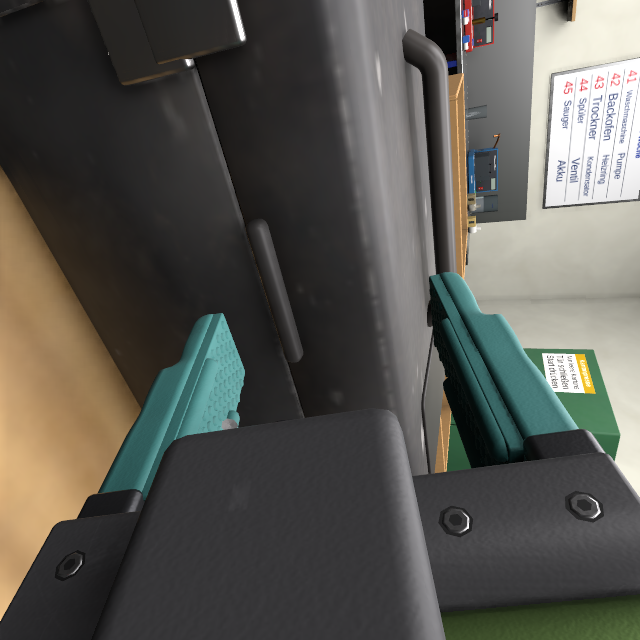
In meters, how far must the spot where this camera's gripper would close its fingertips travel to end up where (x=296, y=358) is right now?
0.050

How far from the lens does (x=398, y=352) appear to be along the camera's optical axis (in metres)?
0.202

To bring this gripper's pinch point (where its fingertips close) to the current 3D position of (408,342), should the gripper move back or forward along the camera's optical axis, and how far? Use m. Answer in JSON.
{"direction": "forward", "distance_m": 0.060}

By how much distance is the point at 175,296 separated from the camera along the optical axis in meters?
0.215

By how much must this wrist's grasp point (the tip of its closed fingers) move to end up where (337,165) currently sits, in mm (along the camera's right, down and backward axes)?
(2, -57, 4)

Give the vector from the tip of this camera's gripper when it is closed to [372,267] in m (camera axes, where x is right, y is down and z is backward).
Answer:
(0.017, -0.024, -0.017)

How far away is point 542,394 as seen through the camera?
92mm

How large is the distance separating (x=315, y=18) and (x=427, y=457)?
0.803 ft

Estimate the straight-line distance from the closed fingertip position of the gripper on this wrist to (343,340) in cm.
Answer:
4.0

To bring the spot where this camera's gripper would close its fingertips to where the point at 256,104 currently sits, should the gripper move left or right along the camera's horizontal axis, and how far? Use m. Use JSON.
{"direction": "left", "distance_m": 0.026}

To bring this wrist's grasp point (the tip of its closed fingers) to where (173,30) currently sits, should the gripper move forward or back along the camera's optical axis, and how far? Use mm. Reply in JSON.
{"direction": "back", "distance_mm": 21}

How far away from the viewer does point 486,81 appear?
3043mm

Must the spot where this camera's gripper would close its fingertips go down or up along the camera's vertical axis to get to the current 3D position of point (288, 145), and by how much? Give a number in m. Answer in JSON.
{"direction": "up", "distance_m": 0.064}

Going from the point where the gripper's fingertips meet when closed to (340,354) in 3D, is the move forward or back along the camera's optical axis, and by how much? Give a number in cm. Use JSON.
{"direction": "forward", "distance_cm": 4.4}

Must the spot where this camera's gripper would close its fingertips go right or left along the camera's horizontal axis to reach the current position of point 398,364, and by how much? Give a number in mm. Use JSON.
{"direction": "right", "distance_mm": 33}

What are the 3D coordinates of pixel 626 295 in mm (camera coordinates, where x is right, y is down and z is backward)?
(2522, -202, -3589)

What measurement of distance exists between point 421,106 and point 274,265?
0.524 feet

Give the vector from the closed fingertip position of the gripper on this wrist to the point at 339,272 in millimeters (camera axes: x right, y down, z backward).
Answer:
(4, -22, -20)

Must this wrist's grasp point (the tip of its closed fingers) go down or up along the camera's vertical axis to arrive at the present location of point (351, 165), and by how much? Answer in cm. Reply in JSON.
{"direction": "up", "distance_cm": 5.7}

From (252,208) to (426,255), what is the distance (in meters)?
0.149
